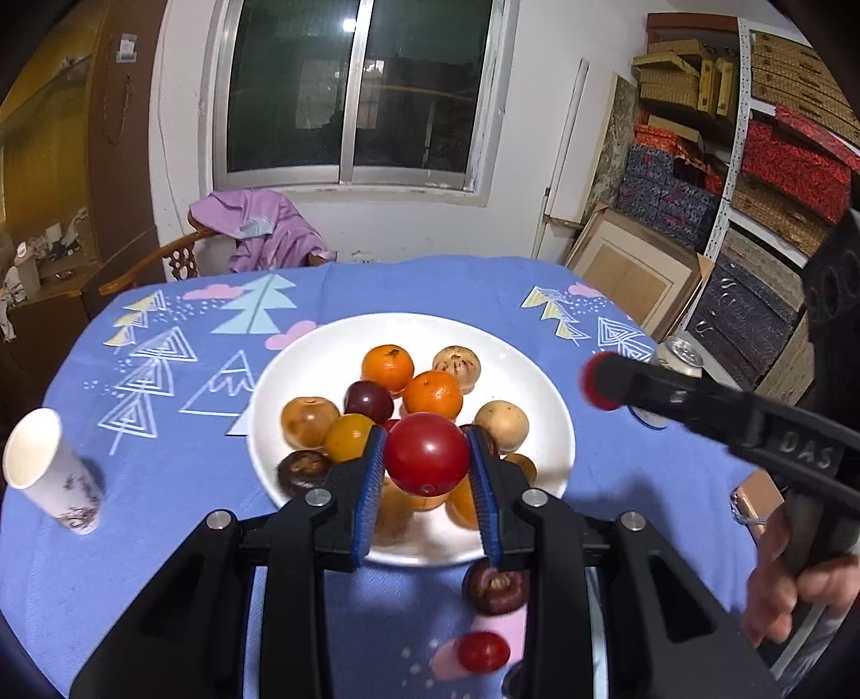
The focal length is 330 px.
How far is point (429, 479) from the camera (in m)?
0.102
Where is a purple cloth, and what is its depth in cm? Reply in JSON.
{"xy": [264, 219], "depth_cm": 82.8}
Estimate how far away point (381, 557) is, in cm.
15.1
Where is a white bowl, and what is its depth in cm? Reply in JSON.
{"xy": [321, 365], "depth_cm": 29.8}
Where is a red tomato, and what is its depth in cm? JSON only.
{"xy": [425, 447], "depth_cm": 10.4}
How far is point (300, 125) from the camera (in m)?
1.019
